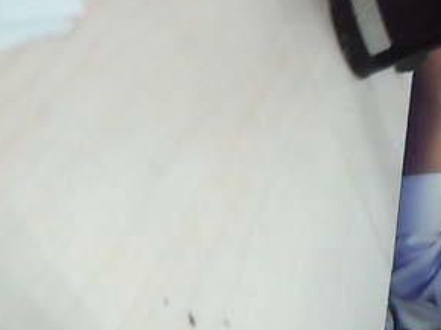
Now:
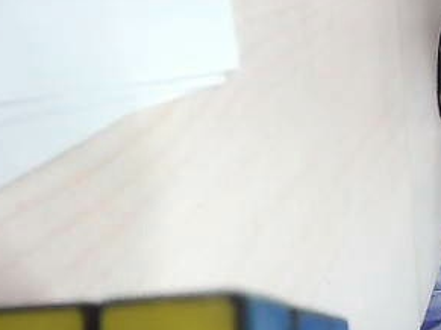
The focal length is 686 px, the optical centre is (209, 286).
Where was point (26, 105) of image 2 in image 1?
out of view
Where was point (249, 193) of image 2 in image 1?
[139, 135]
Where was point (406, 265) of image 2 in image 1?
[358, 212]
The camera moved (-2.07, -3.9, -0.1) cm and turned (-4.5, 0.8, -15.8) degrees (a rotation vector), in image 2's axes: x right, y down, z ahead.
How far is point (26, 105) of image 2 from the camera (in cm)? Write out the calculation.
Match in image 1: out of view, so can't triangulate
Depth ≈ 12.1 cm
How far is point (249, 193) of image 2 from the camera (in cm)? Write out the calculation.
Match in image 1: (139, 135)
Lens distortion: small
Without the rotation = (139, 135) rotated by (4.5, -0.8, 15.8) degrees = (180, 63)
Disparity in y = 63 − 193 = -130 px
Pixels from centre = 63 − 286 = -223 px
Depth = (focal length × move down − pixels from centre × move ahead) ÷ disparity = (686 × (-3.9) − (-223) × (-0.1)) ÷ (-130) = (-2675.4 − 22.3) ÷ (-130) = -2697.7 ÷ (-130) = 20.8 cm
